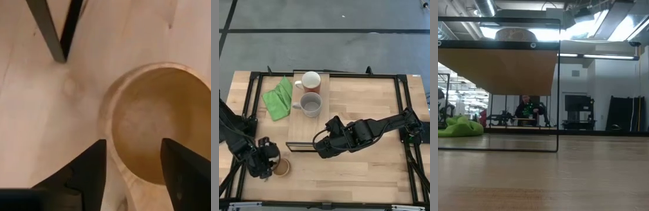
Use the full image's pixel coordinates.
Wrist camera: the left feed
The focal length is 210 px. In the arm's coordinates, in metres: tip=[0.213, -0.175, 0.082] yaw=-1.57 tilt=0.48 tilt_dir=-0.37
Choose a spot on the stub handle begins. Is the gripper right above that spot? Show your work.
Stub handle begins: pixel (120, 170)
Where the gripper would land: (120, 148)
Offset right in the picture ≈ 0.001 m
Offset up in the picture ≈ -0.016 m
Picture right, in the arm's axes = (cos(yaw), sin(yaw)) = (cos(-1.57), sin(-1.57)) = (0.001, -1.000)
Picture up, in the arm's axes = (-sin(yaw), cos(yaw)) = (1.000, 0.001)
Move = offset right × picture right + offset up × picture up = 0.001 × (0.001, -1.000) + (-0.016) × (1.000, 0.001) = (-0.016, -0.001) m
Goal = tip + move = (0.213, -0.175) + (-0.016, -0.001) = (0.197, -0.176) m
Length of the move = √((-0.016)² + (-0.001)²) = 0.016 m
Lined up (within 0.02 m)? 0.016 < 0.02, so yes
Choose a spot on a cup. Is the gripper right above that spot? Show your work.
Cup: pixel (165, 119)
Where the gripper would land: (120, 148)
Offset right in the picture ≈ 0.056 m
Offset up in the picture ≈ 0.023 m
Picture right, in the arm's axes = (cos(yaw), sin(yaw)) = (cos(-1.57), sin(-1.57)) = (0.001, -1.000)
Picture up, in the arm's axes = (-sin(yaw), cos(yaw)) = (1.000, 0.001)
Move = offset right × picture right + offset up × picture up = 0.056 × (0.001, -1.000) + 0.023 × (1.000, 0.001) = (0.023, -0.056) m
Goal = tip + move = (0.213, -0.175) + (0.023, -0.056) = (0.236, -0.231) m
Length of the move = √(0.023² + (-0.056)²) = 0.061 m
Lined up (within 0.02 m)? 0.061 ≥ 0.02, so no
